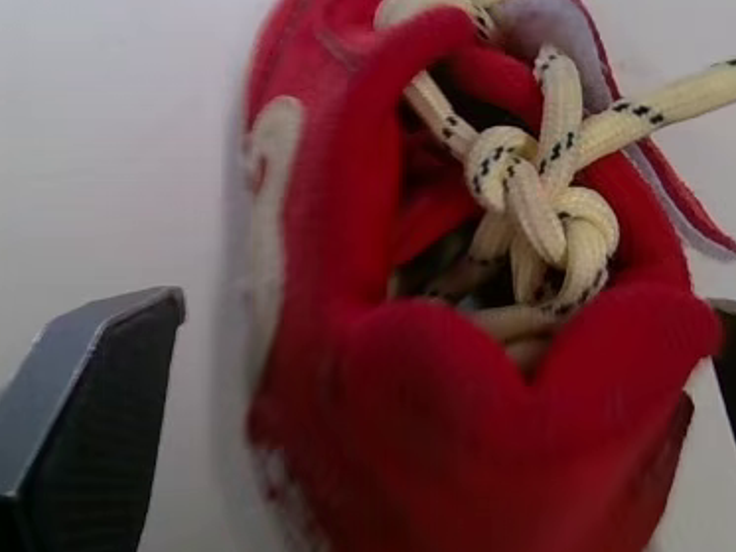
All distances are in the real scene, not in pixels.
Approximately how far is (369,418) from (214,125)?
0.317 ft

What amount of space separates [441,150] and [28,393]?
0.057 metres

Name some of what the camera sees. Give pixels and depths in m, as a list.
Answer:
- red shoe (389, 472): 0.079 m

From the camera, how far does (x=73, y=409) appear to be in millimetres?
67

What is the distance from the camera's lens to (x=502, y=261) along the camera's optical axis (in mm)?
98

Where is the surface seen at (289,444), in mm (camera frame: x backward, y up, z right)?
(-92, -20, -10)

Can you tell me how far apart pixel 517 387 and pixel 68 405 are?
0.041 metres

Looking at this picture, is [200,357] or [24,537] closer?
[24,537]

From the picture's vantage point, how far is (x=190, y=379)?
0.389 feet

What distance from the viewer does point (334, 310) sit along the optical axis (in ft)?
0.274

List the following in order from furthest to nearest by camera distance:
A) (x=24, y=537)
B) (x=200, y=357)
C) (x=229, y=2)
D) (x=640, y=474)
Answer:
(x=229, y=2) > (x=200, y=357) > (x=640, y=474) > (x=24, y=537)

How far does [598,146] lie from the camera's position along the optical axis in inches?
3.77

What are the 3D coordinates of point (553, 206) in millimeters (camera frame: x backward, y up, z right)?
(-90, 8, 21)

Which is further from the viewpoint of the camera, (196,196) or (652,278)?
(196,196)

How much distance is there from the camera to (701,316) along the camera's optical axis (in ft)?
0.282

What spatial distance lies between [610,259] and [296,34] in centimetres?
6.6

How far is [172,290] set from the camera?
10.3 cm

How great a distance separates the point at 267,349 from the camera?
94 millimetres
